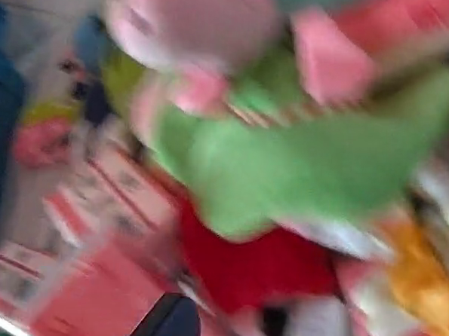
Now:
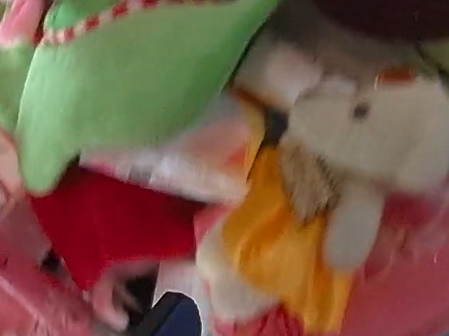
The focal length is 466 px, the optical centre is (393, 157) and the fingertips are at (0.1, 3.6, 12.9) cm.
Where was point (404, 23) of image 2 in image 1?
out of view
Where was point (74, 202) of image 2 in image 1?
[254, 249]
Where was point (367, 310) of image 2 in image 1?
out of view
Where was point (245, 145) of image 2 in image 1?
[401, 222]
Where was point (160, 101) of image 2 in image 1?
[367, 192]
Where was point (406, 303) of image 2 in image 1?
out of view
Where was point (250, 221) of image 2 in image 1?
[407, 276]
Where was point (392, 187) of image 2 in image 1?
out of view
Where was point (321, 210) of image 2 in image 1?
out of view
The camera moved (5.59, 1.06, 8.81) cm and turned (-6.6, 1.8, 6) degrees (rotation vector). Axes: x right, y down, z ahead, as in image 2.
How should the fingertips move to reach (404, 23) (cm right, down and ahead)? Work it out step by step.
In image 1: out of view, so can't triangulate
Depth ≈ 16.3 cm
Right of the camera = (x − centre x) × depth / focal length = (404 − 393) × 16.3 / 466 = 0.4 cm
Down from the camera = (y − centre y) × depth / focal length = (23 − 157) × 16.3 / 466 = -4.7 cm
From the fingertips = (right, down, depth) − fingertips = (0.4, -4.7, 16.3) − (0.1, 3.6, 12.9) = (0.3, -8.3, 3.4) cm
Would the fingertips close on that exact spot? no
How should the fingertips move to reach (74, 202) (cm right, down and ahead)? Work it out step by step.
In image 1: (254, 249)
Lens distortion: too large to triangulate
Depth ≈ 18.0 cm
Right of the camera ≈ -14.9 cm
Down from the camera ≈ 2.1 cm
From the fingertips = (right, down, depth) − fingertips = (-14.9, 2.1, 18.0) − (0.1, 3.6, 12.9) = (-15.0, -1.5, 5.1) cm
Would the fingertips close on that exact spot? no
